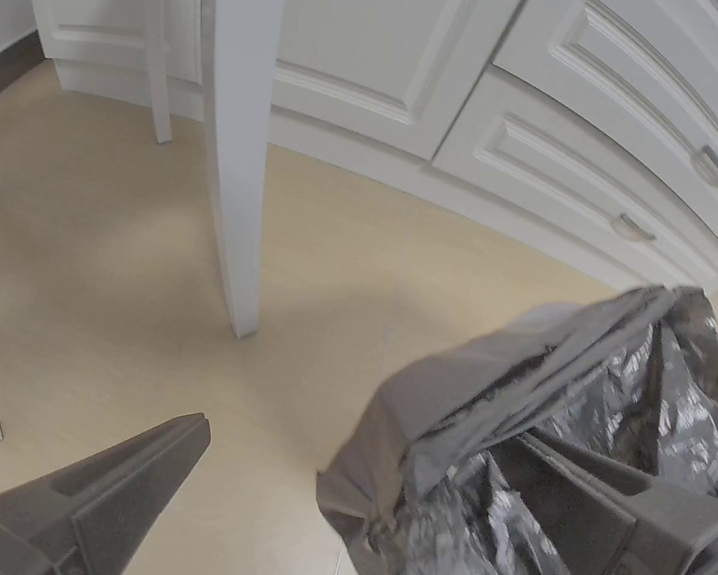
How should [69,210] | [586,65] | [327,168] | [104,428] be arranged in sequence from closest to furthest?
[104,428] < [586,65] < [69,210] < [327,168]

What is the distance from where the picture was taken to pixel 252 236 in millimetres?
194

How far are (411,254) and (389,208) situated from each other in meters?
0.09

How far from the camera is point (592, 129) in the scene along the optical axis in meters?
0.34

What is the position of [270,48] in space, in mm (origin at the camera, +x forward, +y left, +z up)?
(94, 32, 89)

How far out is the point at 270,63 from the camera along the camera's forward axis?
99 millimetres

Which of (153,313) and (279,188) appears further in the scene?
(279,188)

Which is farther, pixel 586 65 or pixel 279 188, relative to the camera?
pixel 279 188

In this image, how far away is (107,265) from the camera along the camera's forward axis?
1.068 ft

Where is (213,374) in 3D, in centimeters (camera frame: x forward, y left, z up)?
(31.5, 15.9, -9.7)

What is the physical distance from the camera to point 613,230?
18.78 inches

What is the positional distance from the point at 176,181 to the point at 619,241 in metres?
0.79

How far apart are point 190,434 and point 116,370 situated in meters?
0.29

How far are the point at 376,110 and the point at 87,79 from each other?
0.59 metres

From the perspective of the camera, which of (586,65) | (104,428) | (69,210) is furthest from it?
(69,210)

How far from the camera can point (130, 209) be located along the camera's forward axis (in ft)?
1.21

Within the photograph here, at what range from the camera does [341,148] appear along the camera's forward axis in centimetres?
48.7

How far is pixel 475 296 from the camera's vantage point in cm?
47.8

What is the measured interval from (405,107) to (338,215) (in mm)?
189

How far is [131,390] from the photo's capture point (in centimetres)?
27.7

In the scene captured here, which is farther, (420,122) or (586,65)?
(420,122)

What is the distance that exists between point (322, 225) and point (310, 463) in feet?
1.04

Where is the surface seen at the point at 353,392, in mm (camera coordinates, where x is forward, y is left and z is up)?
(355, 6, -122)
